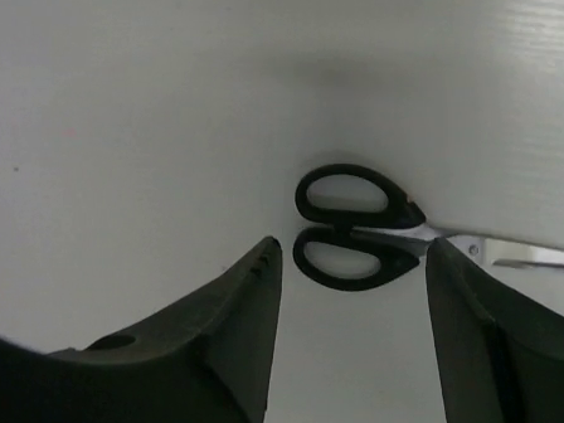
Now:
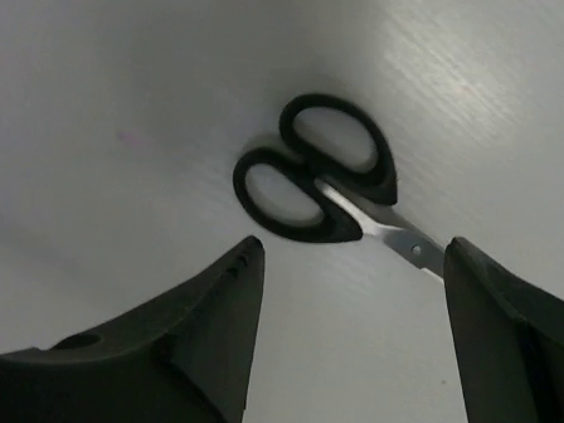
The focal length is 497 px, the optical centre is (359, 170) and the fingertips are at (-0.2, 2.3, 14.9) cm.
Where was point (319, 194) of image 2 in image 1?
[361, 244]
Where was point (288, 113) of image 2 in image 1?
[301, 193]
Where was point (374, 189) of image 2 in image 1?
[398, 219]
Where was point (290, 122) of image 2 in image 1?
[304, 200]
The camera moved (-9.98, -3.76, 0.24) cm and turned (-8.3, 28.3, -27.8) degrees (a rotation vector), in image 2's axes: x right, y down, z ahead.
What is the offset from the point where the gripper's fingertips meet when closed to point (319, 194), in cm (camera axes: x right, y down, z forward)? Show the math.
Match in image 1: (361, 244)
Lens distortion: small
Corrected for the turn = (361, 244) rotated by (8.3, -28.3, 27.8) degrees = (82, 104)
Shift in x = 82 - 319 = -237 px
Pixels from centre = 82 - 359 = -277 px
Depth = (focal length · move right - pixels from centre · move ahead) / shift = (497 · (-9.98) - (-277) · 0.24) / (-237) = (-4960.06 - (-66.48)) / (-237) = -4893.58 / (-237) = 20.6 cm
Right of the camera = (x - centre x) · depth / focal length = (319 - 359) · 20.6 / 497 = -1.7 cm
Down from the camera = (y - centre y) · depth / focal length = (194 - 170) · 20.6 / 497 = 1.0 cm
Offset = (right, down, depth) - fingertips = (-1.7, 1.0, 20.6) - (-0.2, 2.3, 14.9) = (-1.5, -1.3, 5.7) cm
Between the fingers? no
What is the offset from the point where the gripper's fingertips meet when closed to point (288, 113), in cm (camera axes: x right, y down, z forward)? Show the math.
Match in image 1: (301, 193)
Lens distortion: small
Corrected for the turn = (301, 193) rotated by (8.3, -28.3, 27.8) degrees = (35, 15)
Shift in x = 35 - 288 = -253 px
Pixels from centre = 35 - 359 = -324 px
Depth = (focal length · move right - pixels from centre · move ahead) / shift = (497 · (-9.98) - (-324) · 0.24) / (-253) = (-4960.06 - (-77.76)) / (-253) = -4882.3 / (-253) = 19.3 cm
Right of the camera = (x - centre x) · depth / focal length = (288 - 359) · 19.3 / 497 = -2.8 cm
Down from the camera = (y - centre y) · depth / focal length = (113 - 170) · 19.3 / 497 = -2.2 cm
Offset = (right, down, depth) - fingertips = (-2.8, -2.2, 19.3) - (-0.2, 2.3, 14.9) = (-2.6, -4.5, 4.4) cm
Between the fingers? no
